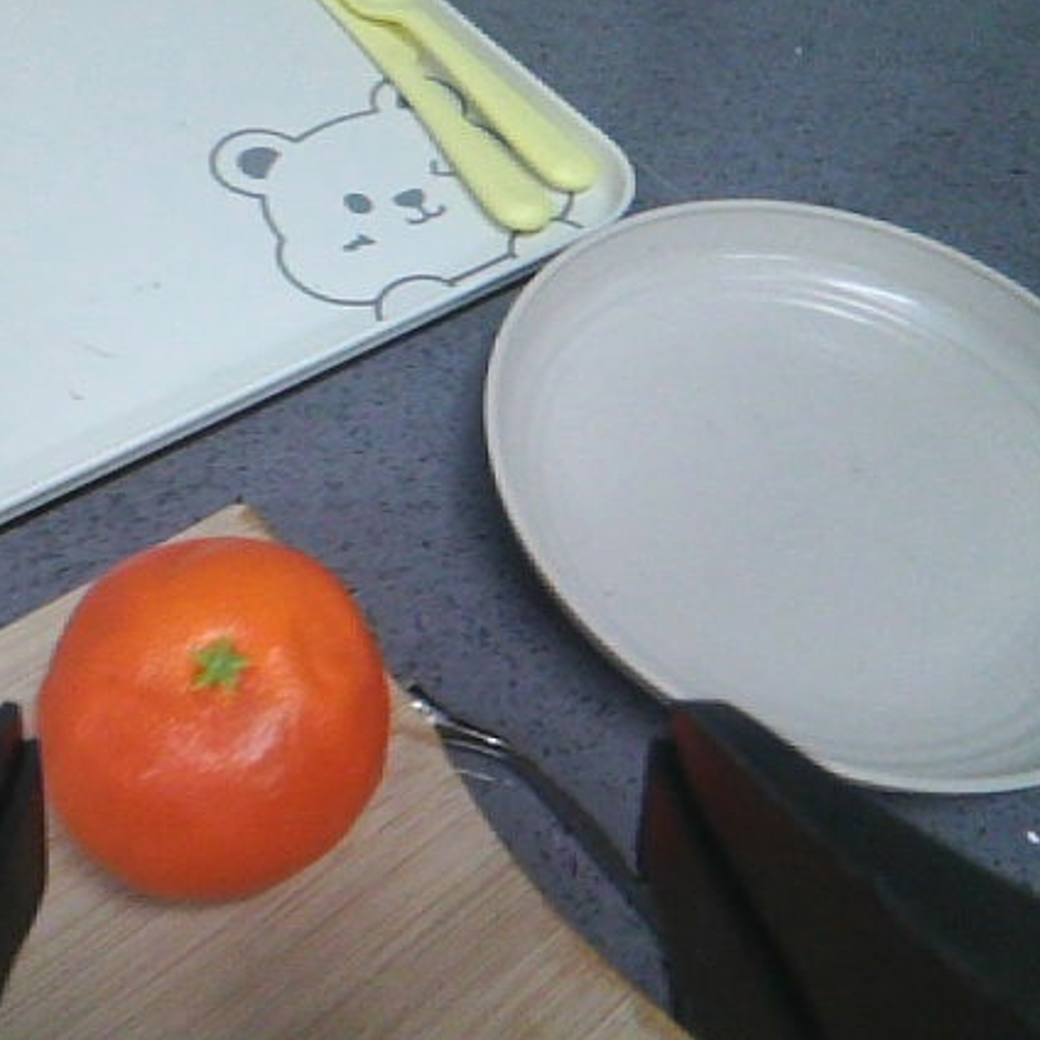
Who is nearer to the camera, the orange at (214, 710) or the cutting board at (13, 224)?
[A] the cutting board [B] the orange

B

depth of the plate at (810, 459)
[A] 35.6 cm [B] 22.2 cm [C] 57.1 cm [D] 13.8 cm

A

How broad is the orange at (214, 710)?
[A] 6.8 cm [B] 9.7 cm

A

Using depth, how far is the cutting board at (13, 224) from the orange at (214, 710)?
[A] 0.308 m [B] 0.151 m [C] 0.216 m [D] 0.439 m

C

